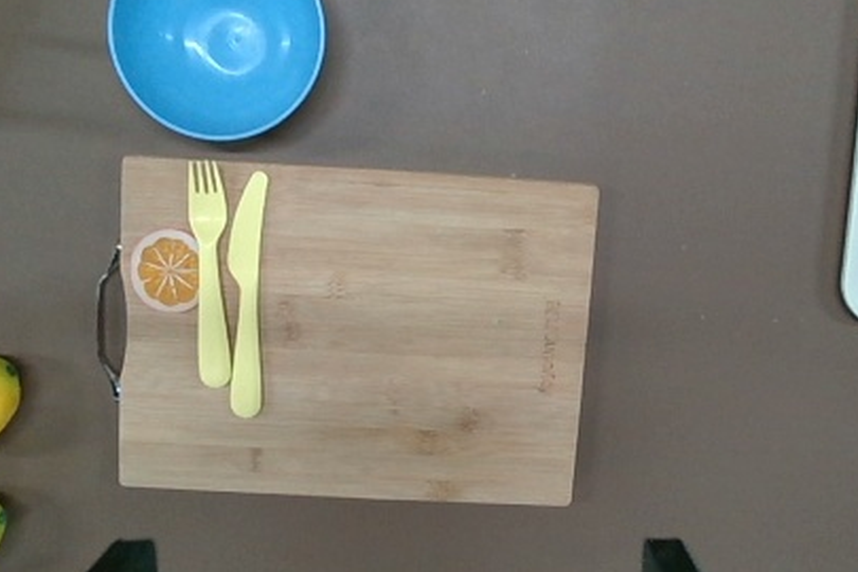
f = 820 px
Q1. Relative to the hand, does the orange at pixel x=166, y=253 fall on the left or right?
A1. left

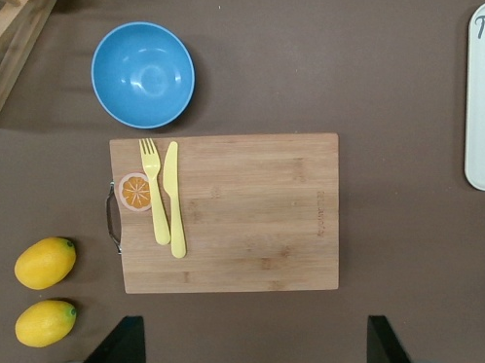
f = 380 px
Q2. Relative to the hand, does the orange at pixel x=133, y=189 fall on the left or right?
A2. left

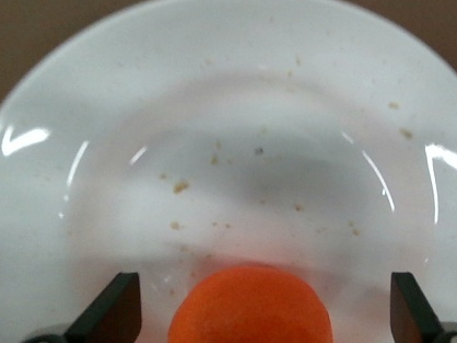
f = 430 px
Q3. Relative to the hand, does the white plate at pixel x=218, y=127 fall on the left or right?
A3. left

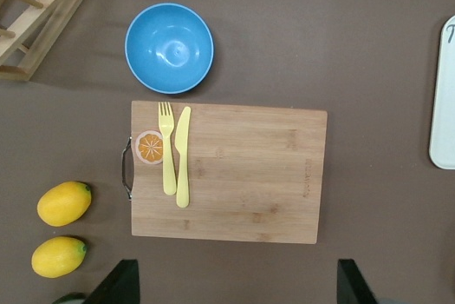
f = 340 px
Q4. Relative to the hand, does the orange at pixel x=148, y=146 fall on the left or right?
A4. left

